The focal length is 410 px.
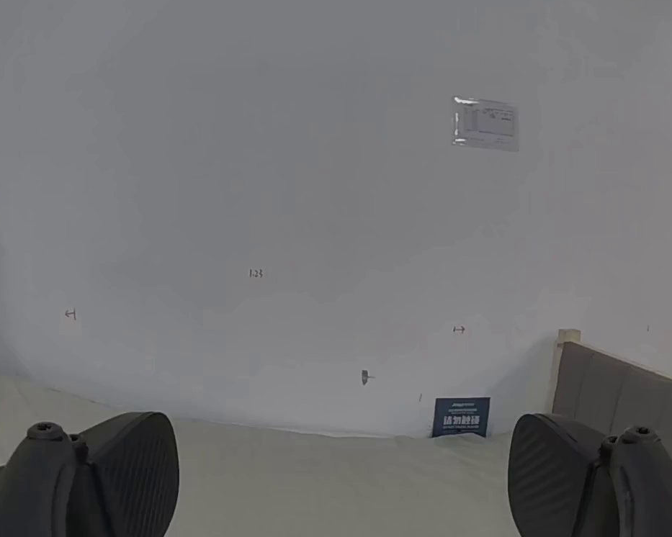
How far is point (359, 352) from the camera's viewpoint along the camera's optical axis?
1.188 m

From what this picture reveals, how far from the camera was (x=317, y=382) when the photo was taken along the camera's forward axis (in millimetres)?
1189

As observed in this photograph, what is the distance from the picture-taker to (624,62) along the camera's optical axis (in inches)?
45.60

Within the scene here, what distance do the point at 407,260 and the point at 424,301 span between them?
130mm

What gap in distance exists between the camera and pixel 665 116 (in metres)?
1.162

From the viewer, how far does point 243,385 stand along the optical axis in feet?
3.902

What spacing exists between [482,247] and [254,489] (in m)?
0.904

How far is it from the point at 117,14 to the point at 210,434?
1.455 m

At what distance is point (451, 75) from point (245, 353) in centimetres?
107.6

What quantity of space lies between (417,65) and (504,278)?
28.33 inches

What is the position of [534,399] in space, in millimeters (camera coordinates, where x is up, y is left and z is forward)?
(-434, -636, 1188)

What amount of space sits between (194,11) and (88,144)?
57.9 cm

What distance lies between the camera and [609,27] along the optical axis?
115.4 centimetres

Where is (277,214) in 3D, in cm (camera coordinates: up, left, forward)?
(15.6, 17.1, 118.2)

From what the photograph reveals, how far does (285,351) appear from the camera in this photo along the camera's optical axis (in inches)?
46.77

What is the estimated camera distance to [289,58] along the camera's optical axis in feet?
3.828

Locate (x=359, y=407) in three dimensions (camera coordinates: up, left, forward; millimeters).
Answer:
(-420, -68, 1190)

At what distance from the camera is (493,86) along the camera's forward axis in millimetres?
1167
